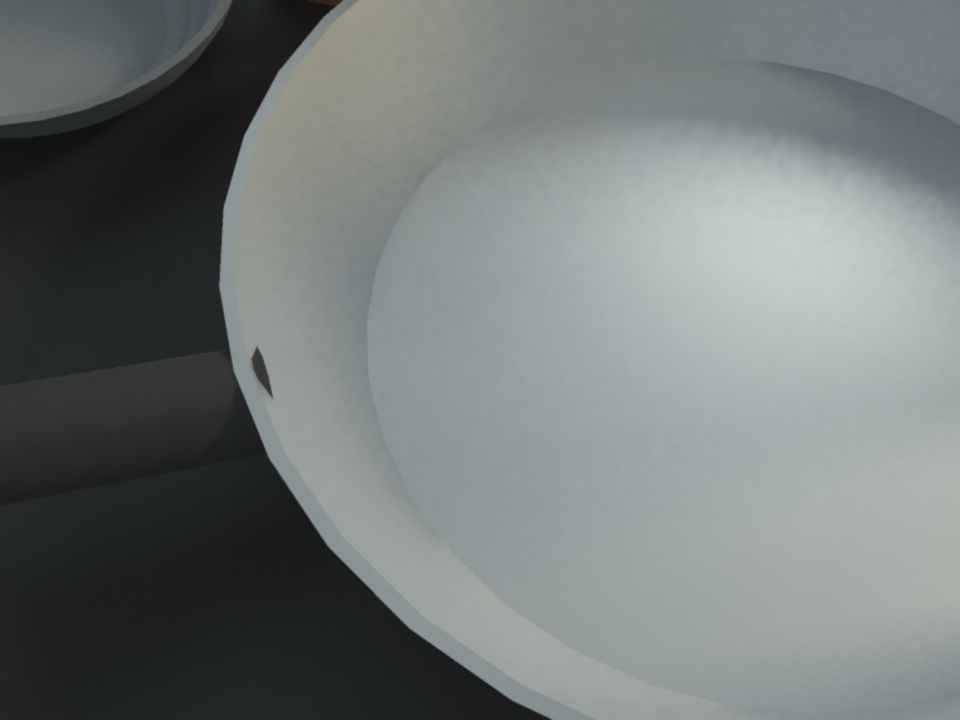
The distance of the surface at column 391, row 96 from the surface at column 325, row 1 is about 0.071 meters.
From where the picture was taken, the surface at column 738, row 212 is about 0.301 meters away.
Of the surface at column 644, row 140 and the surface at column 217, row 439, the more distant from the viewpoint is the surface at column 644, row 140.
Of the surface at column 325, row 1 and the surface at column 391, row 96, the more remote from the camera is the surface at column 325, row 1.
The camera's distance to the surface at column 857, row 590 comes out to 0.244 meters.
